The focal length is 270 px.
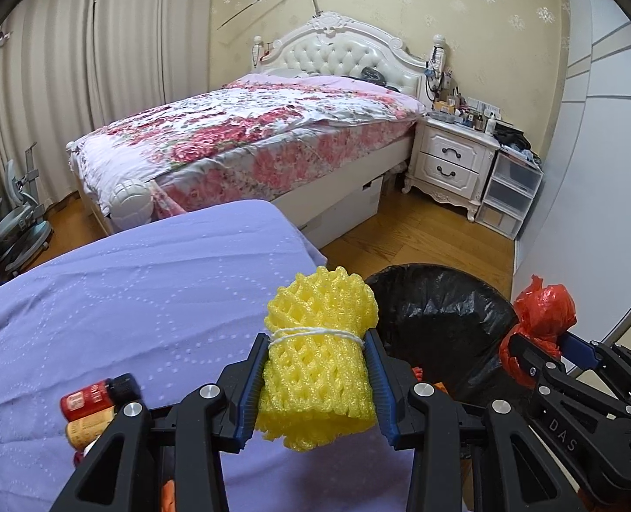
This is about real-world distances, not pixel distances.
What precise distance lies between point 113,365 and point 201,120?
0.87 meters

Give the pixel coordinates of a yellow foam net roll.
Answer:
[320,356]

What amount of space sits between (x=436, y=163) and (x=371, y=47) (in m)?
1.09

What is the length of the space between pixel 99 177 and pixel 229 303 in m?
0.57

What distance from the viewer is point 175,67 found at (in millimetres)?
2032

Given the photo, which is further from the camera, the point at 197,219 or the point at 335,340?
the point at 197,219

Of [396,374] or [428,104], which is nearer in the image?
[396,374]

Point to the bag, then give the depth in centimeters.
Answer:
[541,312], 12.5 centimeters

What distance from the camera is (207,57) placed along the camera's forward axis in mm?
2253

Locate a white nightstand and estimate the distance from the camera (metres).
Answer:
(453, 163), 1.422 metres

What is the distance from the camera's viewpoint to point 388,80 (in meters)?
1.67

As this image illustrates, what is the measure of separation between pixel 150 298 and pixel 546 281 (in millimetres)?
1059

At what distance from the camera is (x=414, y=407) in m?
0.07

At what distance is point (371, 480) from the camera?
11.0cm

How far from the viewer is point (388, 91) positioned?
4.584 ft

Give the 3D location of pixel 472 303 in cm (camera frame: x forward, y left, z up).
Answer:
(33.8, -22.7, -6.6)

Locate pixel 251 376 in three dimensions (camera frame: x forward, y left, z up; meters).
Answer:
(0.080, 0.021, -0.039)

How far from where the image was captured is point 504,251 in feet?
4.37

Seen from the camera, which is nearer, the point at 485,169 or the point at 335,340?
the point at 335,340

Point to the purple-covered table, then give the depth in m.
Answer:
[138,294], 0.213 m

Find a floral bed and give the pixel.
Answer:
(248, 123)

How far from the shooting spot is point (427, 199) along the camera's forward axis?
5.631ft
